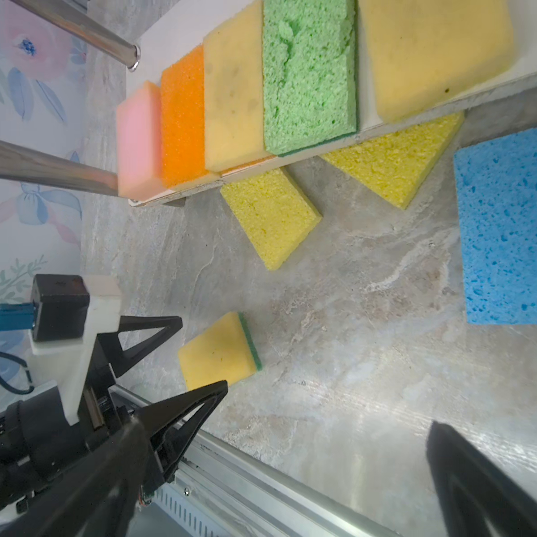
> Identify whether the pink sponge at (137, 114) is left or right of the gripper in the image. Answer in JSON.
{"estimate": "left"}
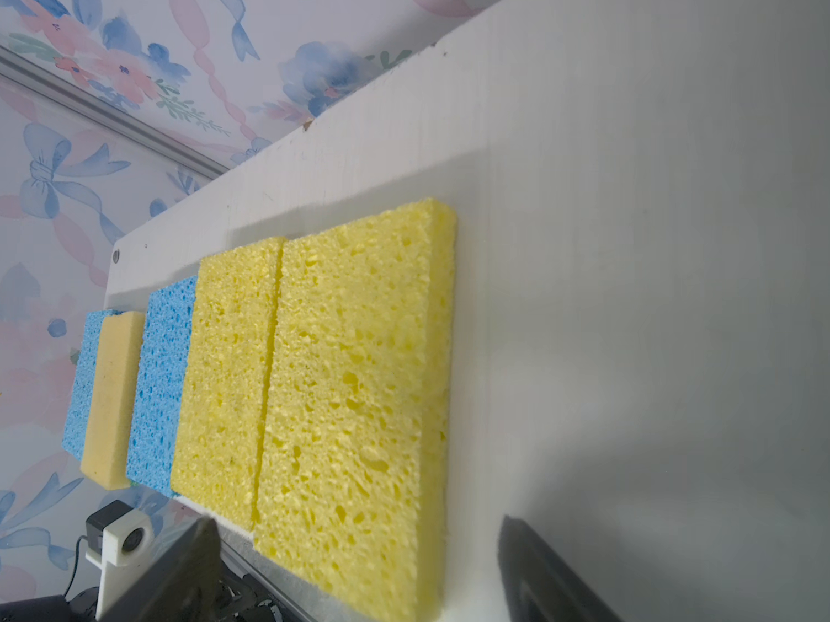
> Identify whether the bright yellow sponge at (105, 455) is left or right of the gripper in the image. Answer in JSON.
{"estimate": "left"}
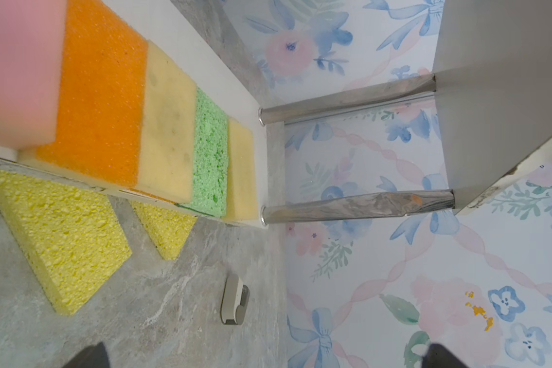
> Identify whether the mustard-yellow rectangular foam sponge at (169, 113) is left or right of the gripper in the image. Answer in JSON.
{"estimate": "left"}
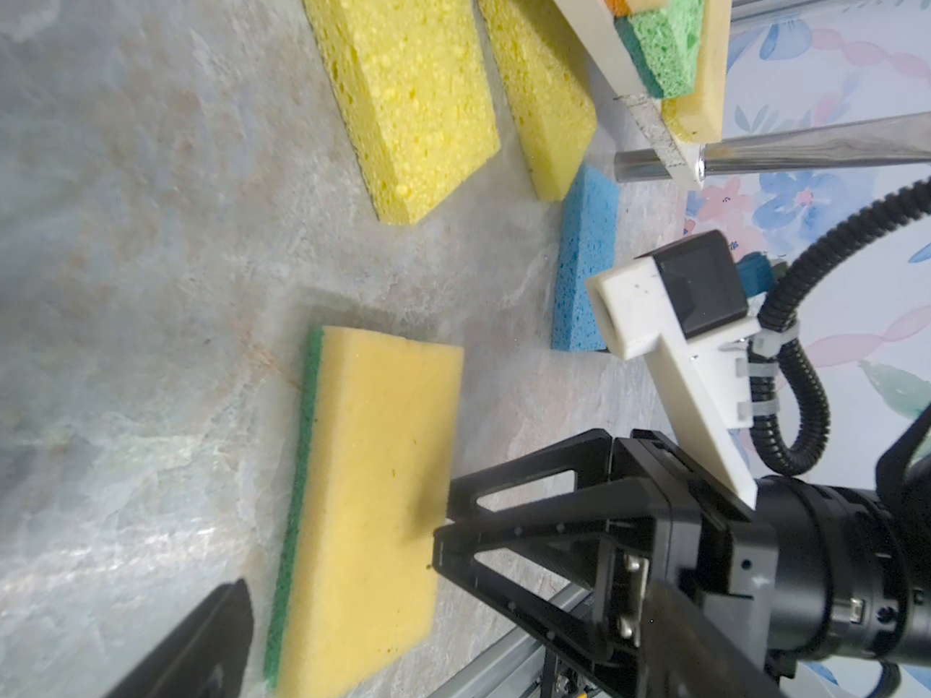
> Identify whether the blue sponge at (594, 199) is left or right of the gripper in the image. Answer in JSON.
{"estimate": "right"}
